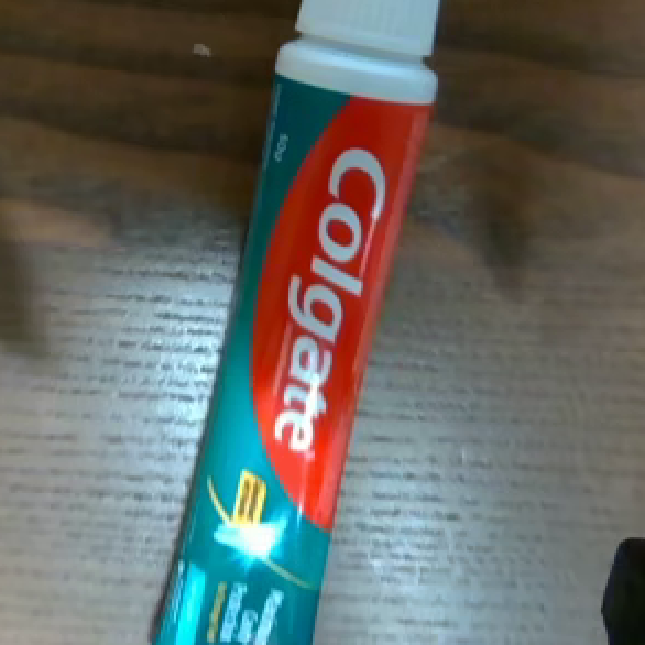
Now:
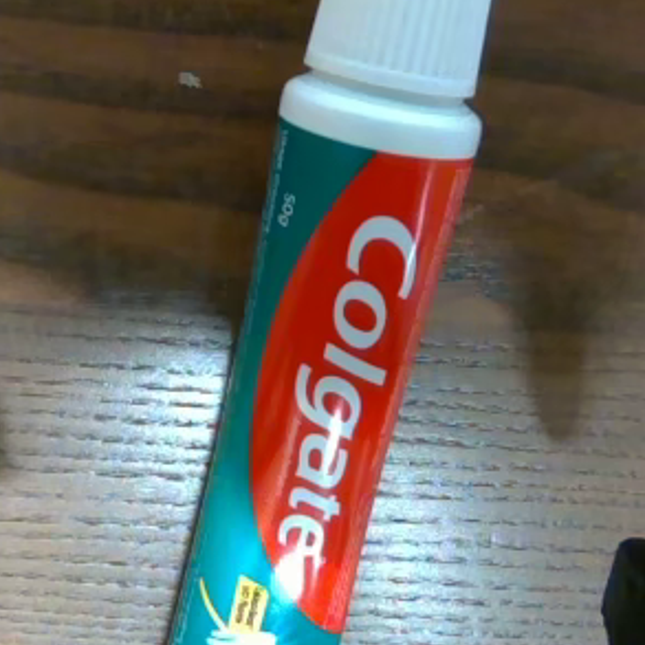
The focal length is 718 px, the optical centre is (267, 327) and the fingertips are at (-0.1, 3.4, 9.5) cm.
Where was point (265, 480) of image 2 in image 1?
[264, 380]
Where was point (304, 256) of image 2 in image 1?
[294, 184]
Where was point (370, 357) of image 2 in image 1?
[350, 269]
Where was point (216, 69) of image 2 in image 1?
[224, 42]
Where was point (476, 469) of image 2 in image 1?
[446, 392]
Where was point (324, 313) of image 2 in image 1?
[311, 231]
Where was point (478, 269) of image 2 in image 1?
[444, 212]
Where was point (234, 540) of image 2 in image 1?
[237, 437]
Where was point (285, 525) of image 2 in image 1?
[280, 421]
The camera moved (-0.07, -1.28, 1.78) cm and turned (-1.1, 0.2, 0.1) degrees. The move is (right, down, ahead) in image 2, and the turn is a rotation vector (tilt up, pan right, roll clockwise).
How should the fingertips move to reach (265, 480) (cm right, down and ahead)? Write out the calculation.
Same point in image 1: (264, 380)
Lens distortion: small
With the camera's turn undone = (264, 380) rotated by (1.1, -0.2, -0.1) degrees = (262, 366)
Disparity in y = 366 - 480 = -114 px
Pixels from centre = 366 - 327 = 39 px
Depth = (focal length * move down - pixels from centre * move ahead) / disparity = (718 * (-1.28) - 39 * 1.78) / (-114) = (-919.04 - 69.42) / (-114) = -988.46 / (-114) = 8.7 cm
Right of the camera = (x - centre x) * depth / focal length = (265 - 267) * 8.7 / 718 = 0.0 cm
Down from the camera = (y - centre y) * depth / focal length = (480 - 327) * 8.7 / 718 = 1.9 cm
From the fingertips = (right, down, depth) - fingertips = (0.0, 1.9, 8.7) - (-0.1, 3.4, 9.5) = (0.1, -1.5, -0.8) cm
Between the fingers? maybe
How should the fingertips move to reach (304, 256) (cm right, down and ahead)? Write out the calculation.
Same point in image 1: (294, 184)
Lens distortion: small
With the camera's turn undone = (294, 184) rotated by (1.1, -0.2, -0.1) degrees = (291, 170)
Disparity in y = 170 - 256 = -86 px
Pixels from centre = 170 - 327 = -157 px
Depth = (focal length * move down - pixels from centre * move ahead) / disparity = (718 * (-1.28) - (-157) * 1.78) / (-86) = (-919.04 - (-279.46)) / (-86) = -639.58 / (-86) = 7.4 cm
Right of the camera = (x - centre x) * depth / focal length = (304 - 267) * 7.4 / 718 = 0.4 cm
Down from the camera = (y - centre y) * depth / focal length = (256 - 327) * 7.4 / 718 = -0.7 cm
From the fingertips = (right, down, depth) - fingertips = (0.4, -0.7, 7.4) - (-0.1, 3.4, 9.5) = (0.5, -4.1, -2.1) cm
Between the fingers? no
